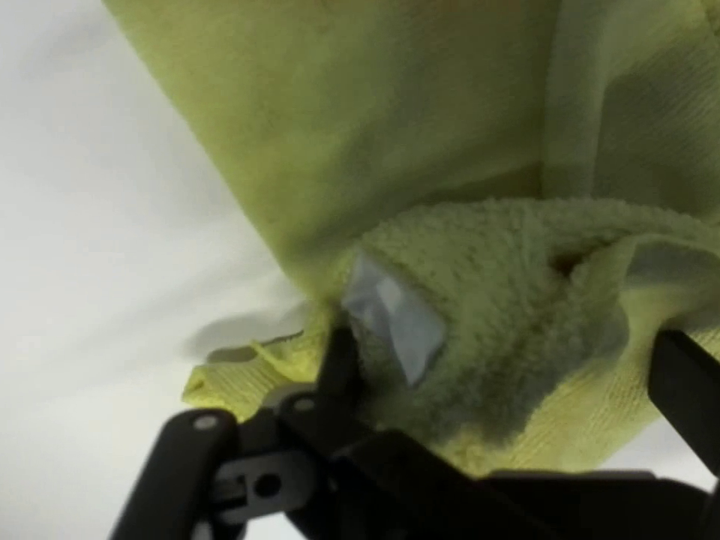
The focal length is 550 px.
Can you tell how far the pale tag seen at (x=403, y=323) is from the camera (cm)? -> 13.6 centimeters
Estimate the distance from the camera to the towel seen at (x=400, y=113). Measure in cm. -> 13.9 centimeters
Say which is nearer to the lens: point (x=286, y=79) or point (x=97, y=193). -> point (x=286, y=79)
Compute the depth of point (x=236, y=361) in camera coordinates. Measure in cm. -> 19.5 centimeters
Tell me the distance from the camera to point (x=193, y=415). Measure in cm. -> 11.0 centimeters
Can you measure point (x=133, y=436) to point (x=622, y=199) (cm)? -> 19.7 centimeters
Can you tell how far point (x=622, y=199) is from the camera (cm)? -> 14.2 centimeters
